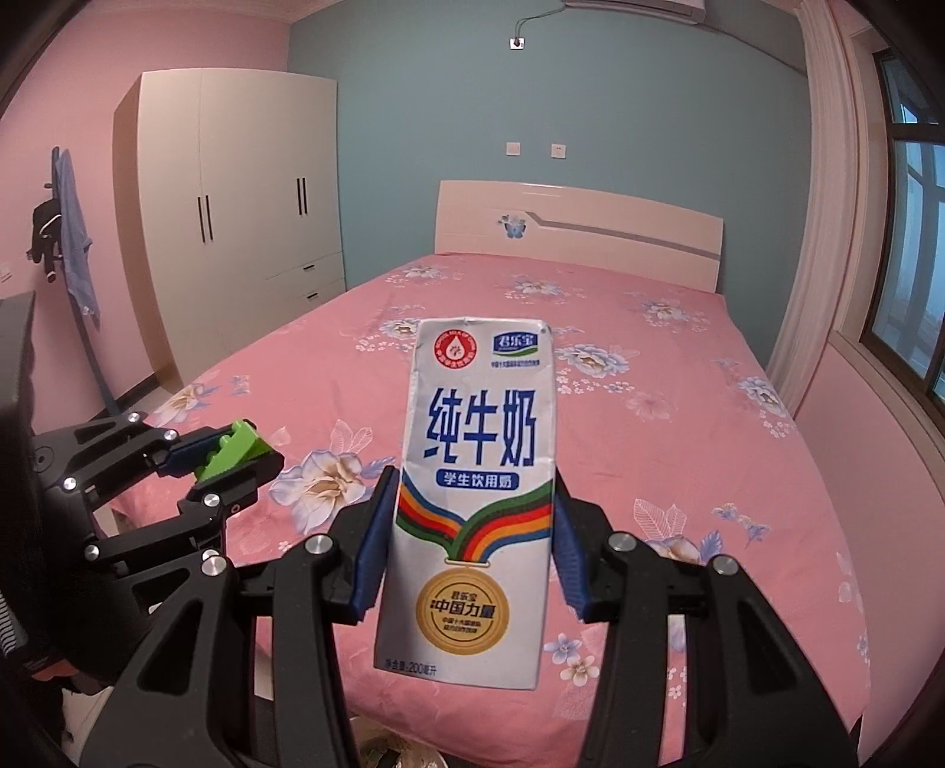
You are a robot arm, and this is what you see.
Pick the farther one: the white milk carton near column 464, row 595 or the white wardrobe near column 224, row 161. -> The white wardrobe, it's more distant.
open gripper how much for the white milk carton near column 464, row 595, in meters? -> That'd be about 0.05 meters.
For this image, determine the depth of the pale headboard near column 569, row 225. Use meters. -> It's 1.90 meters away.
